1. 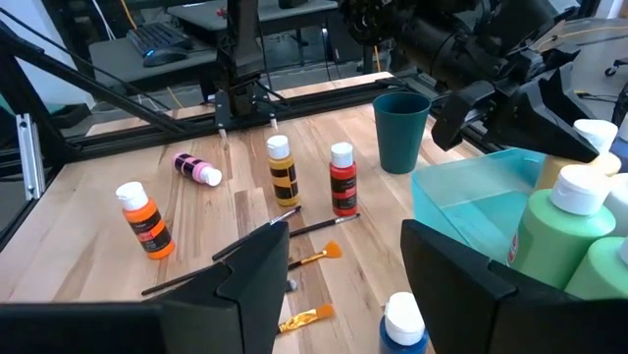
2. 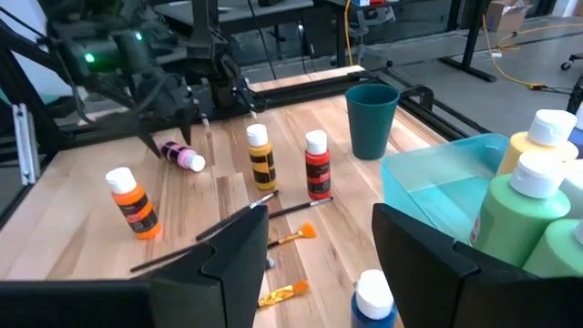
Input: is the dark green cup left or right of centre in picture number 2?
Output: right
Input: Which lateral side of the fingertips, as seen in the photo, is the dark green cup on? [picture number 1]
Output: right
